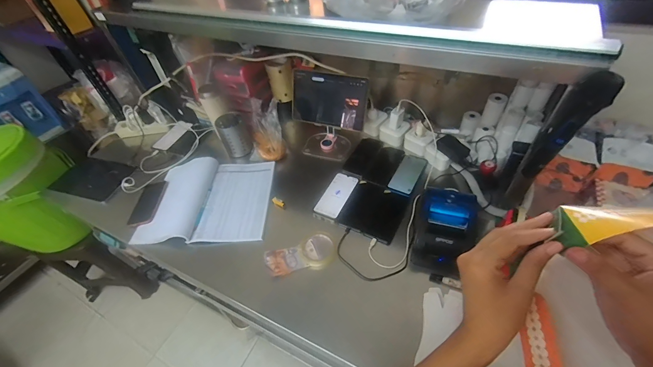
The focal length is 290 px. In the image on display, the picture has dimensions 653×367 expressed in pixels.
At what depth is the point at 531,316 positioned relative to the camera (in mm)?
310

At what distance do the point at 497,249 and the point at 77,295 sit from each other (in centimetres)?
199.2

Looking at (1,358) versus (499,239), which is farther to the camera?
(1,358)

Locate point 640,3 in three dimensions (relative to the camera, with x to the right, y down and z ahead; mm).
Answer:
(690, -396, 633)

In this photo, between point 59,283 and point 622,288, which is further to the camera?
point 59,283

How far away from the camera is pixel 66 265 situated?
139.3 centimetres

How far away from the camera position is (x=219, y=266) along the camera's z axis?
77.8 cm

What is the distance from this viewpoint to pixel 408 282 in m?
0.663

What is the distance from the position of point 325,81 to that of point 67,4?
1.113 m

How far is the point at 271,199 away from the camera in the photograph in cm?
86.0

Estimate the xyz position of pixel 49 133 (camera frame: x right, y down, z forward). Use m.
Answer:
(-1.438, -0.259, 1.497)

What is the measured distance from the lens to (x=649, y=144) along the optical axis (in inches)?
26.70

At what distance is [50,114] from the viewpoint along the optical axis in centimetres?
150.5

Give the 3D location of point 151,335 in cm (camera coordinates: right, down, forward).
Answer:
(-88.2, 76.6, 145.6)

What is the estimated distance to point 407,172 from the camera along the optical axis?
34.39 inches

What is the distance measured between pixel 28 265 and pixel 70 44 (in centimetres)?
118.0

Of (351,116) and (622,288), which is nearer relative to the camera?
(622,288)

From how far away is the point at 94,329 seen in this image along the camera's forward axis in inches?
56.42

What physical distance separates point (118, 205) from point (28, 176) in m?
0.406

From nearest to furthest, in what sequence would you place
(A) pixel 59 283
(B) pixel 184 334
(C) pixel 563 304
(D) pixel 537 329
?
(D) pixel 537 329 < (C) pixel 563 304 < (B) pixel 184 334 < (A) pixel 59 283

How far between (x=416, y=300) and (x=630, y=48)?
2.616 feet

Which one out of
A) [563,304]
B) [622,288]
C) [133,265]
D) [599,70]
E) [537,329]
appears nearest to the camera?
[622,288]

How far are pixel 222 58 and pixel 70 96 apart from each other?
103.7 cm
